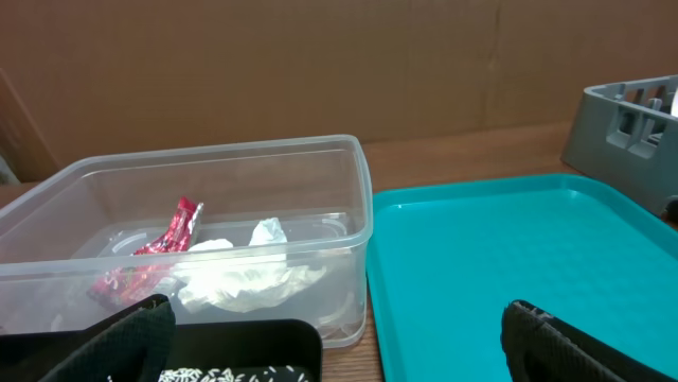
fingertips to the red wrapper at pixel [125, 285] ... 20.6 centimetres
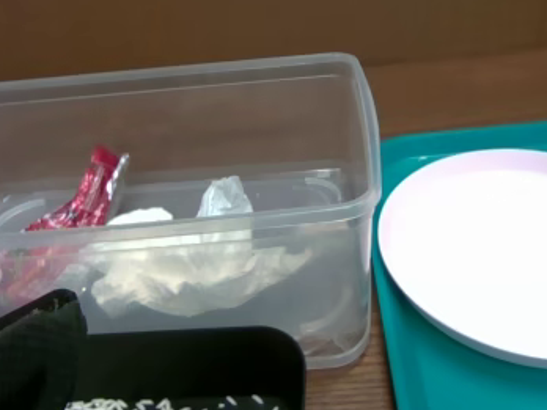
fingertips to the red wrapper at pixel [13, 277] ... 20.5 centimetres
